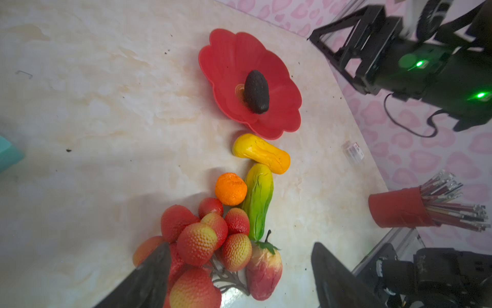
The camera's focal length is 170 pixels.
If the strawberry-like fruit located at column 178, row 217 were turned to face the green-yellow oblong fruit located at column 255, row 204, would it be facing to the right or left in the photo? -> Right.
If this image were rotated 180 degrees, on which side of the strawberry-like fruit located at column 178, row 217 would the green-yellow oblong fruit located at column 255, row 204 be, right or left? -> Left.
